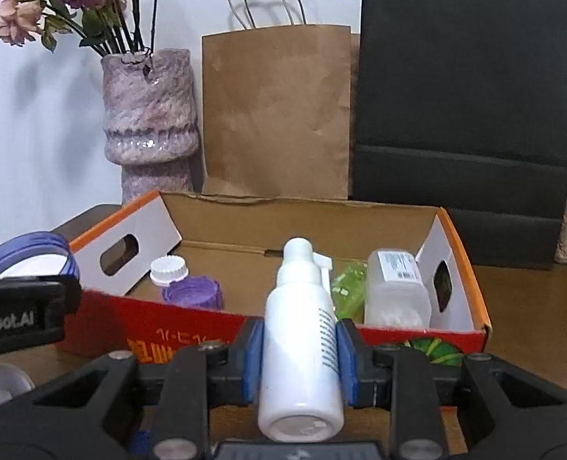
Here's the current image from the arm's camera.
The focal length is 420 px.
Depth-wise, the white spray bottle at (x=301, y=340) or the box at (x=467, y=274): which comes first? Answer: Looks like the white spray bottle.
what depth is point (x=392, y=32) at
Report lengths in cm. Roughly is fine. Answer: Around 40 centimeters.
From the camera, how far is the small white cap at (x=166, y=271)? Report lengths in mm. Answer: The camera is 407 millimeters from the small white cap at (x=166, y=271).
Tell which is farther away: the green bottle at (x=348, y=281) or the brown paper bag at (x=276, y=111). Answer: The brown paper bag.
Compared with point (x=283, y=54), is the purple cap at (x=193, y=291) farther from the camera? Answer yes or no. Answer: No
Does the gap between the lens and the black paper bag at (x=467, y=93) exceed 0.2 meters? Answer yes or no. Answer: Yes
